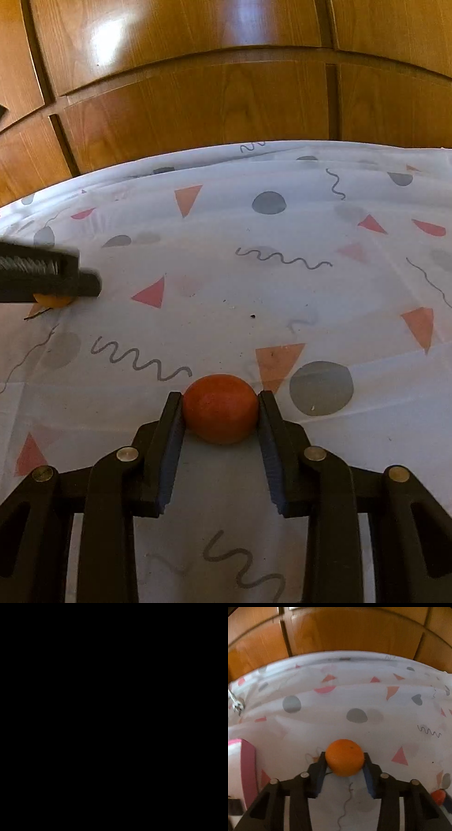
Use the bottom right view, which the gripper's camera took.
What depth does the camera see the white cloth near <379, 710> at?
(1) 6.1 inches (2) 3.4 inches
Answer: 1
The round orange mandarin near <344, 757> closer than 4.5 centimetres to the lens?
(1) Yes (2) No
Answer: 2
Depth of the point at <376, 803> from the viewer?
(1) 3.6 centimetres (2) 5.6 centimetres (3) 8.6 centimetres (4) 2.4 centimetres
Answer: 3
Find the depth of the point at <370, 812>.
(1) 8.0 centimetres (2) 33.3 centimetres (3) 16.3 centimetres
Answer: 1
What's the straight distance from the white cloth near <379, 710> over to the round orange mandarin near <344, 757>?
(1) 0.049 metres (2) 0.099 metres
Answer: 2
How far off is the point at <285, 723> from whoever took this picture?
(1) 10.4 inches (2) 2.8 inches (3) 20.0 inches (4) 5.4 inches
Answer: 4
